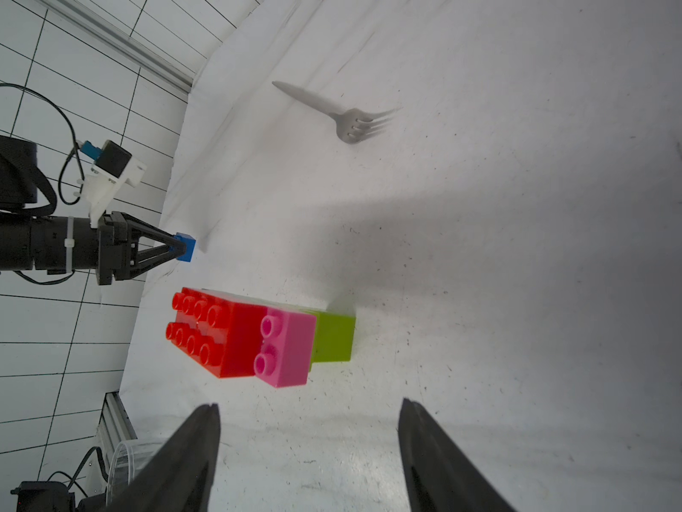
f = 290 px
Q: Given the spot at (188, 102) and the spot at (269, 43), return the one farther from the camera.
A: the spot at (188, 102)
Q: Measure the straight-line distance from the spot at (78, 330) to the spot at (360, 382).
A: 0.679 metres
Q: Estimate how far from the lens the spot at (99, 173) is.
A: 0.301 metres
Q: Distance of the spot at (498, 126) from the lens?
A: 0.185 metres
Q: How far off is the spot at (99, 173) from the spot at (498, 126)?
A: 0.393 metres
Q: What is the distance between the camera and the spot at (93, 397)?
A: 0.581 metres
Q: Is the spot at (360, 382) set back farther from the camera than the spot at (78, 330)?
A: no
